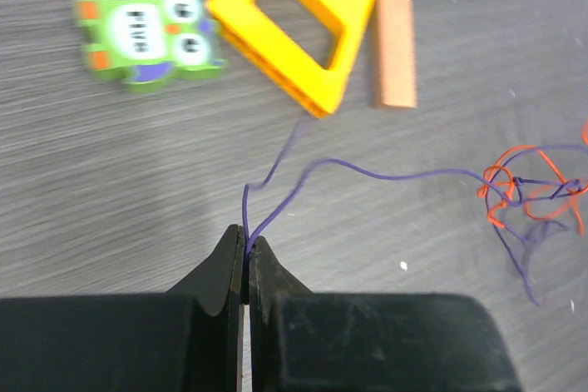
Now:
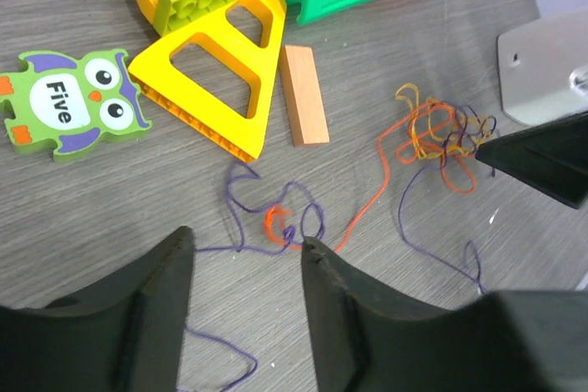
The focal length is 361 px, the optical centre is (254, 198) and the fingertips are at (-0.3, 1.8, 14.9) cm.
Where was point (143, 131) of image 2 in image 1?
[214, 69]
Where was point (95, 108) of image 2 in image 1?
[170, 41]
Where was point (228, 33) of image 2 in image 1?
out of view
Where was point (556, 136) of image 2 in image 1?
out of view
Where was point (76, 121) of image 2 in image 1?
[151, 52]
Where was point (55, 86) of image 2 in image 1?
[135, 15]
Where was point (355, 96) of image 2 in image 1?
[456, 59]
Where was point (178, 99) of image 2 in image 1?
[255, 41]
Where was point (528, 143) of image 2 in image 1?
out of view
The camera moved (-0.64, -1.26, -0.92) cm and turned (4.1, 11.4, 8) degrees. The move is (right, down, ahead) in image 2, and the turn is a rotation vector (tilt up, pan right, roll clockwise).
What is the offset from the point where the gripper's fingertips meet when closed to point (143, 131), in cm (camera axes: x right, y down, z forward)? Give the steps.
In image 1: (214, 69)
Lens distortion: small
Corrected for the turn = (214, 69) rotated by (-4.1, -11.4, -8) degrees = (124, 104)
Shift in y = 104 - 131 = -27 px
Pixels from centre = 104 - 198 = -94 px
Depth = (focal length × move down - pixels from centre × move ahead) / shift = (361 × (-1.26) - (-94) × (-0.92)) / (-27) = (-454.86 - 86.48) / (-27) = -541.34 / (-27) = 20.0 cm
Right of the camera = (x - centre x) × depth / focal length = (143 - 254) × 20.0 / 361 = -6.1 cm
Down from the camera = (y - centre y) × depth / focal length = (131 - 198) × 20.0 / 361 = -3.7 cm
From the fingertips = (right, down, depth) - fingertips = (-6.1, -3.7, 20.0) - (-0.3, 1.8, 14.9) = (-5.8, -5.5, 5.1) cm
Between the fingers? no
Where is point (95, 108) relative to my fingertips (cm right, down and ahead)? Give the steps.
In image 1: (170, 41)
Lens distortion: small
Corrected for the turn = (170, 41) rotated by (-4.1, -11.4, -8) degrees = (72, 79)
Shift in y = 79 - 108 = -29 px
Pixels from centre = 79 - 198 = -119 px
Depth = (focal length × move down - pixels from centre × move ahead) / shift = (361 × (-1.26) - (-119) × (-0.92)) / (-29) = (-454.86 - 109.48) / (-29) = -564.34 / (-29) = 19.5 cm
Right of the camera = (x - centre x) × depth / focal length = (95 - 254) × 19.5 / 361 = -8.6 cm
Down from the camera = (y - centre y) × depth / focal length = (108 - 198) × 19.5 / 361 = -4.9 cm
From the fingertips = (right, down, depth) - fingertips = (-8.6, -4.9, 19.5) - (-0.3, 1.8, 14.9) = (-8.3, -6.7, 4.6) cm
Between the fingers? no
